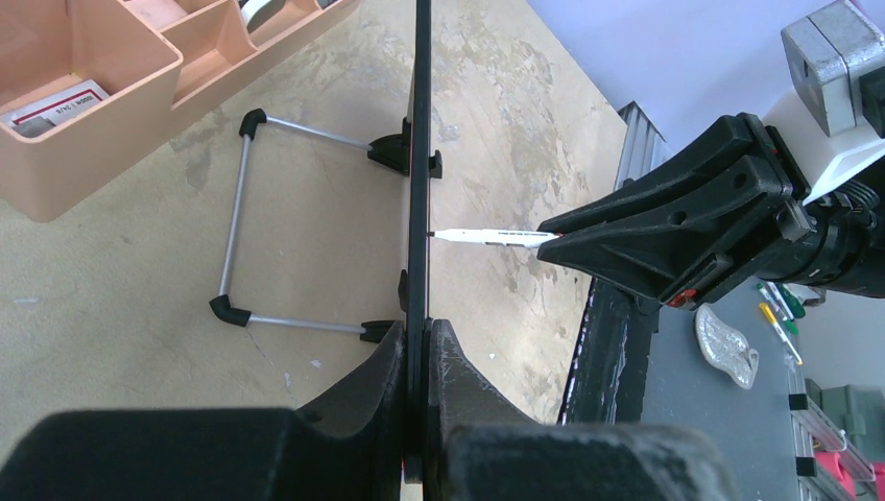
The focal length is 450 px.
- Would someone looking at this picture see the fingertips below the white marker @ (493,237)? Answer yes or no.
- Yes.
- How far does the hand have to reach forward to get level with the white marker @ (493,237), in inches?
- Something like 4.4 inches.
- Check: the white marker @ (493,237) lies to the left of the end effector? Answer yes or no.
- no
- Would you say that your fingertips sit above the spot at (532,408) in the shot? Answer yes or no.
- Yes.
